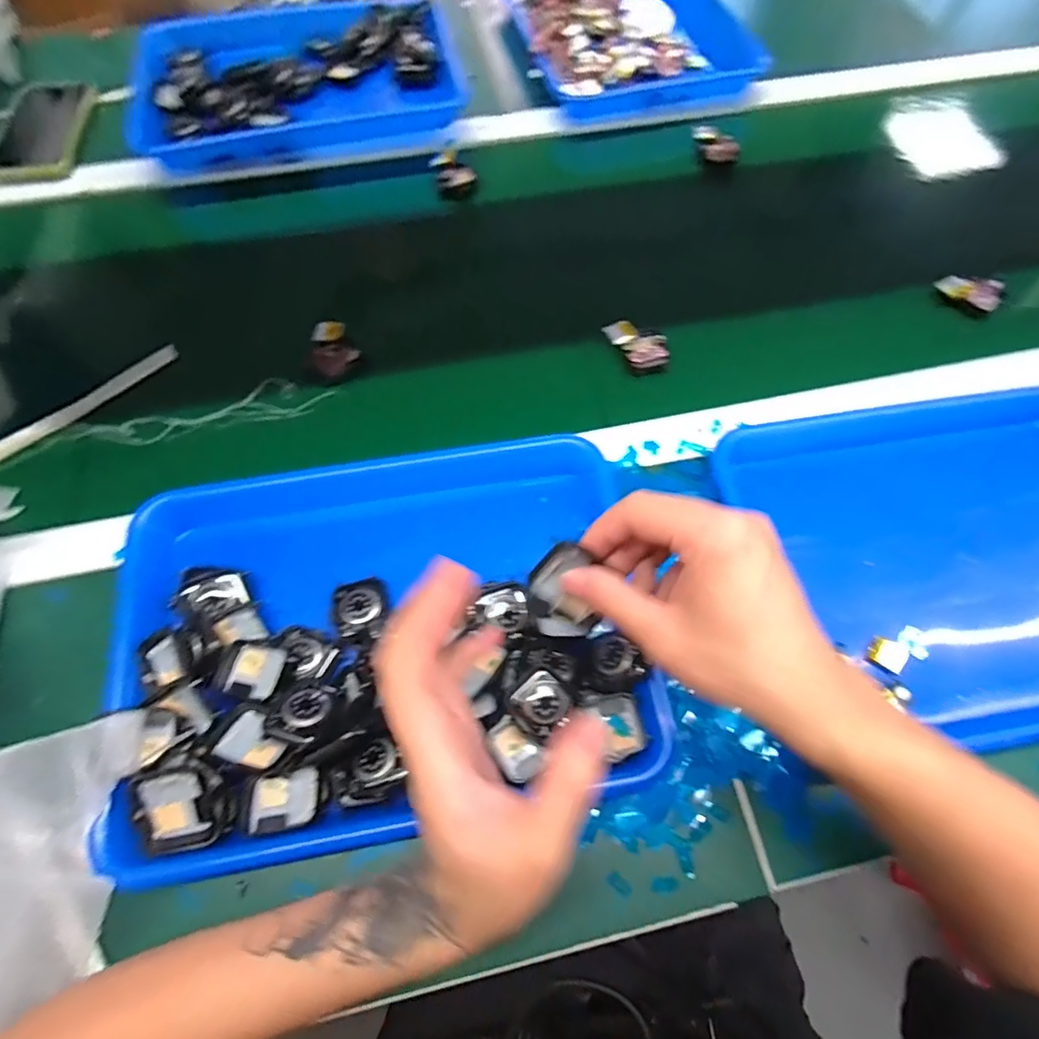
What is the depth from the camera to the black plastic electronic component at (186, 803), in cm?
30.0
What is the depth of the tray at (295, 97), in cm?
57.6
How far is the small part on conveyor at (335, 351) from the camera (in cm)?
45.3
